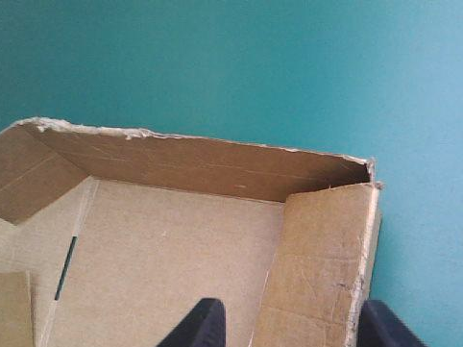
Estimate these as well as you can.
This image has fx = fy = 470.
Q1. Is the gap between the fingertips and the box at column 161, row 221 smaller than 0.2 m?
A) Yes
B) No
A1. B

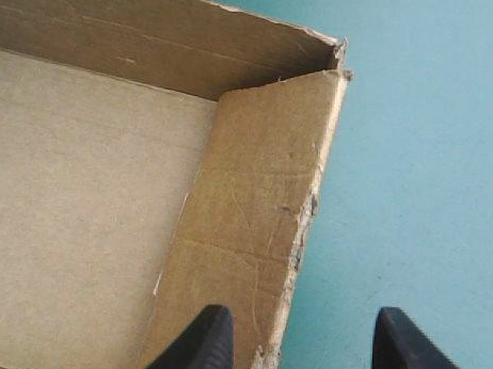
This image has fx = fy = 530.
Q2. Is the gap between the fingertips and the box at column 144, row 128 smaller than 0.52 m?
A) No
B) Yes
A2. B

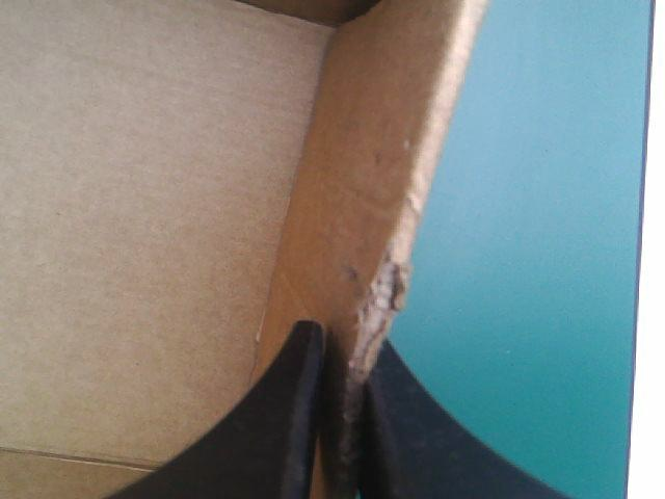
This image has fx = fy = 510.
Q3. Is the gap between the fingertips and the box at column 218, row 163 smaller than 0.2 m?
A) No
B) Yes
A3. B

